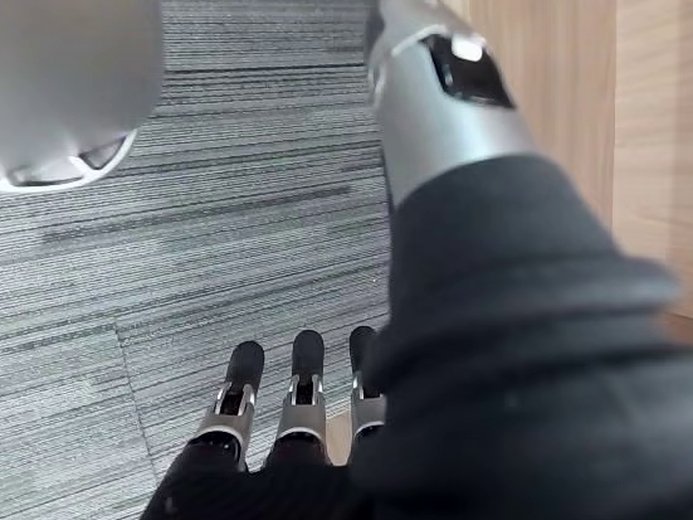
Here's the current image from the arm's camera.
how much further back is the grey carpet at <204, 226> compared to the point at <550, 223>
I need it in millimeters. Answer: approx. 509 millimeters
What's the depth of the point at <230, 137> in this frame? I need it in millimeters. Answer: approx. 549 millimeters
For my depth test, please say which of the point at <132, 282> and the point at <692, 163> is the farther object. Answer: the point at <692, 163>
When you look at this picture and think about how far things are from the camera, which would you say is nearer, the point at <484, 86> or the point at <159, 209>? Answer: the point at <484, 86>
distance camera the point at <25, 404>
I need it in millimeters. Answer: approx. 505 millimeters
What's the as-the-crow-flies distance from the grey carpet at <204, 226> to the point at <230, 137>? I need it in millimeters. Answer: approx. 133 millimeters
